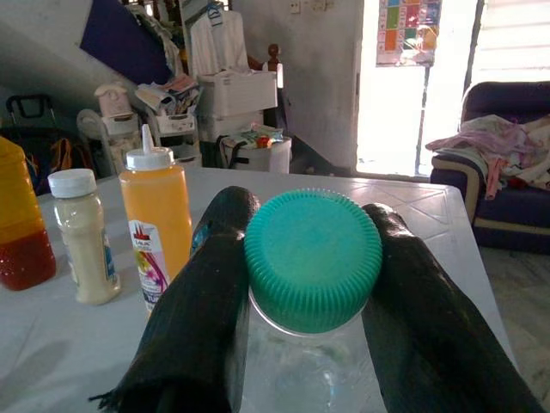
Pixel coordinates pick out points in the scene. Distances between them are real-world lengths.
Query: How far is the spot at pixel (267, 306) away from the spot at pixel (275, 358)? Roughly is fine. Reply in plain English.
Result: The direct distance between the spot at pixel (267, 306) and the spot at pixel (275, 358) works out to 9 in.
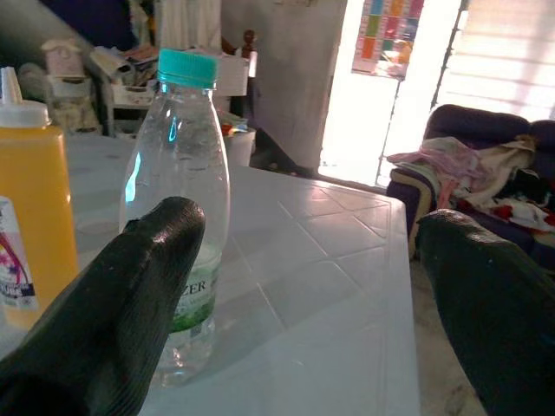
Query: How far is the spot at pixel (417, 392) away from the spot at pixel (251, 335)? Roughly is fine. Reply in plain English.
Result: The direct distance between the spot at pixel (417, 392) and the spot at pixel (251, 335) works out to 5 in.
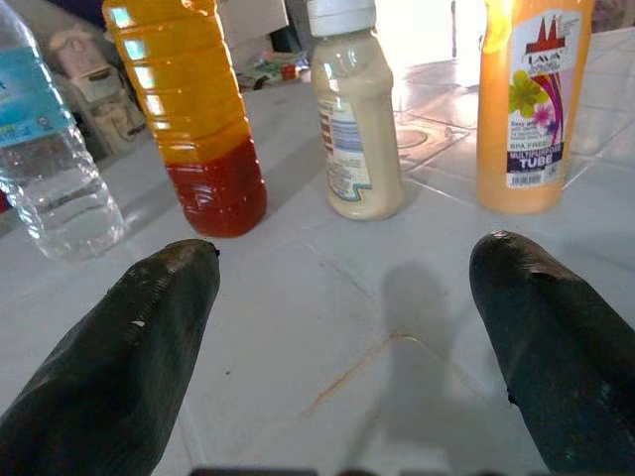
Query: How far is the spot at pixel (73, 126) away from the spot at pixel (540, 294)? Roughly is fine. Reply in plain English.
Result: The direct distance between the spot at pixel (73, 126) and the spot at pixel (540, 294) works out to 14 in.
